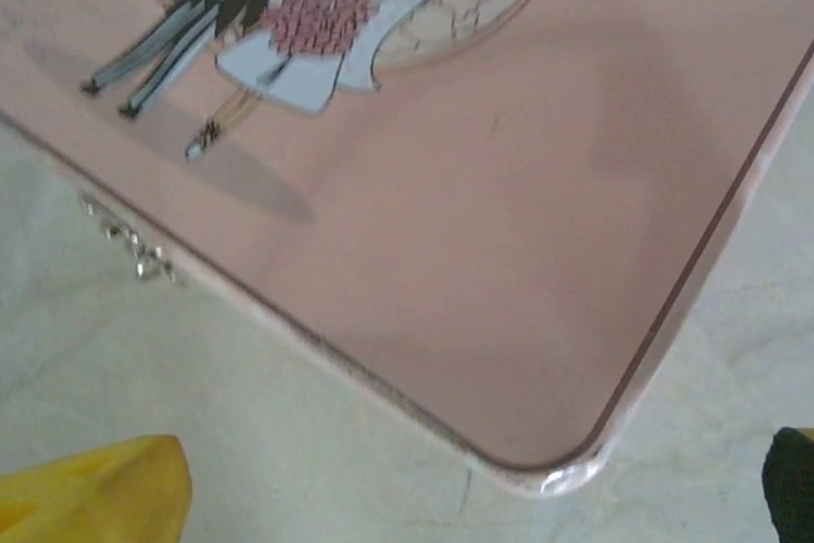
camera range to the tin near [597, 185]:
12.8 centimetres
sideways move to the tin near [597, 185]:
right: 2.6 centimetres
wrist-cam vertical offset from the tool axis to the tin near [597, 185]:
up: 2.7 centimetres
